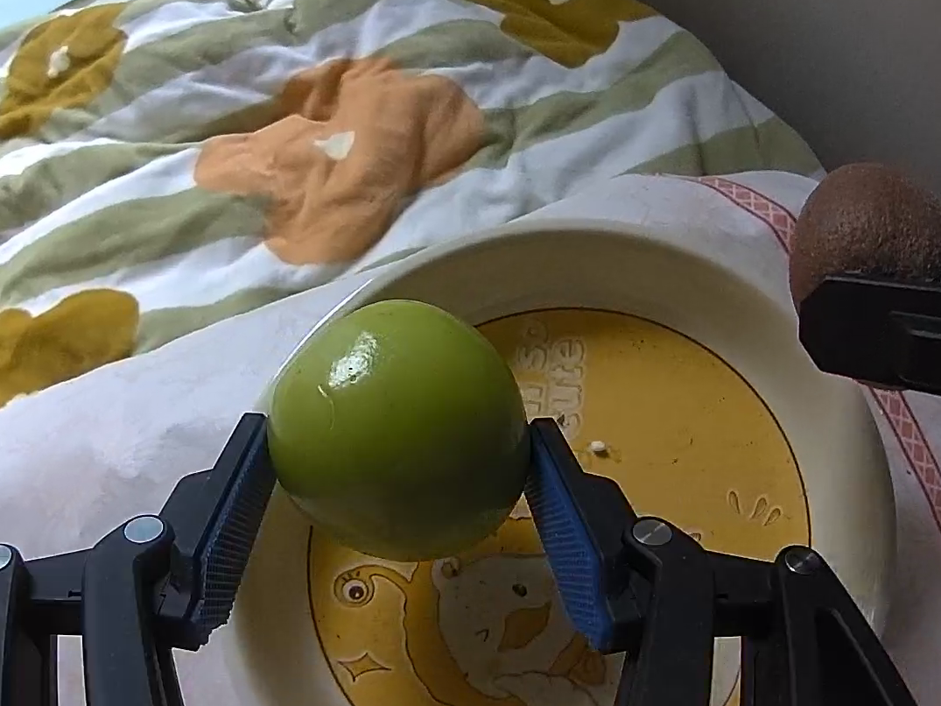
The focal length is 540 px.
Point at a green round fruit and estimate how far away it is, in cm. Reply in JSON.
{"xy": [395, 424], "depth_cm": 9.0}
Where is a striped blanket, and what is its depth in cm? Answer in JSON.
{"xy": [381, 75], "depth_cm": 53.4}
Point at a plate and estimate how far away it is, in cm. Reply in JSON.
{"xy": [434, 704], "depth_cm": 11.7}
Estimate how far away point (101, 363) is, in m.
0.40
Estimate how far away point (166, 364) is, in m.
0.20
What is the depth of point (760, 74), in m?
0.64
